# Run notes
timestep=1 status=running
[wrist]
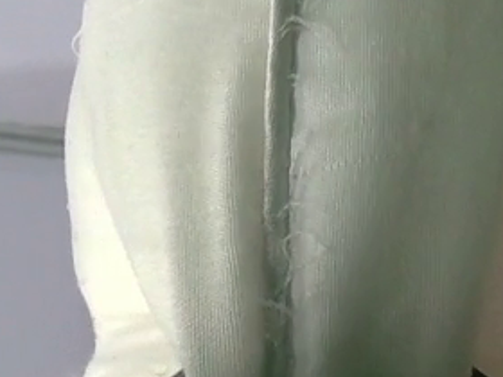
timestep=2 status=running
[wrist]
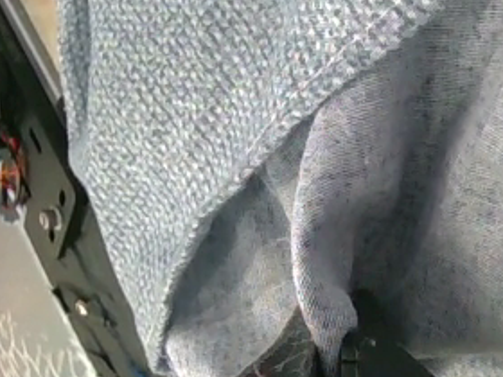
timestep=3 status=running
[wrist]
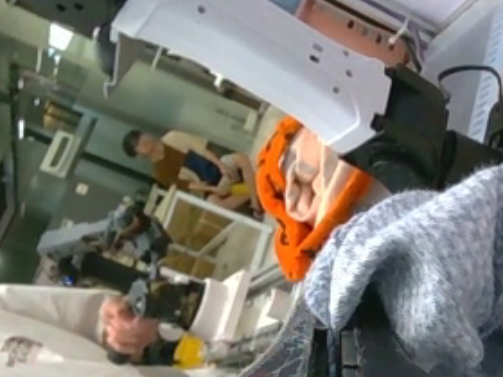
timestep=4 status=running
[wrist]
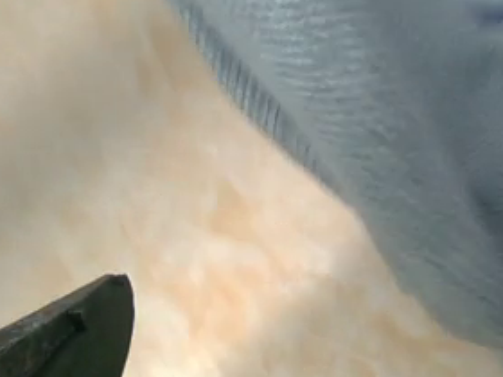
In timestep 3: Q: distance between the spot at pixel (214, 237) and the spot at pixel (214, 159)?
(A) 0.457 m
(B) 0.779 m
(A) 0.457 m
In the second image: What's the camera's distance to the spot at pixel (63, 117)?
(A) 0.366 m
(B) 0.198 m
(A) 0.366 m
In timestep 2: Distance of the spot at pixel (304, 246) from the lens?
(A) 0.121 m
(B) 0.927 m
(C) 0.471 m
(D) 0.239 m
(A) 0.121 m
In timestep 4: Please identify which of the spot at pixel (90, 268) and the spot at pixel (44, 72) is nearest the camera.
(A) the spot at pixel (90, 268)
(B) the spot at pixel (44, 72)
(A) the spot at pixel (90, 268)
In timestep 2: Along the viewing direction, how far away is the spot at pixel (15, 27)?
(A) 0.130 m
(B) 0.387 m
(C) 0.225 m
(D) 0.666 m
(B) 0.387 m
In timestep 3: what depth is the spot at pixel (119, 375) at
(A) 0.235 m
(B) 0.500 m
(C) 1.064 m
(C) 1.064 m
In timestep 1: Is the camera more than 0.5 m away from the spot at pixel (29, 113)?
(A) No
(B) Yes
(B) Yes
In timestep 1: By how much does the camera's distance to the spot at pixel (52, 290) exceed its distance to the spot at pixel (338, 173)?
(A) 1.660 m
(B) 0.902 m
(B) 0.902 m
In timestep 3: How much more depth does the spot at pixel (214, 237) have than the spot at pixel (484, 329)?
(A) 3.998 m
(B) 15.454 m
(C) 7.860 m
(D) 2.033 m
(A) 3.998 m
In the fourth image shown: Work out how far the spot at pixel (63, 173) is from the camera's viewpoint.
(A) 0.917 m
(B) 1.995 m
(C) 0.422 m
(C) 0.422 m
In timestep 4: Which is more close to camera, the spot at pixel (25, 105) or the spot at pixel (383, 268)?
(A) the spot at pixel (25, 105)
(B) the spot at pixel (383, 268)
(B) the spot at pixel (383, 268)
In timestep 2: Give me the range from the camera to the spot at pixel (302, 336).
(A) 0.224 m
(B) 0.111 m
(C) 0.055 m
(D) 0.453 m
(B) 0.111 m
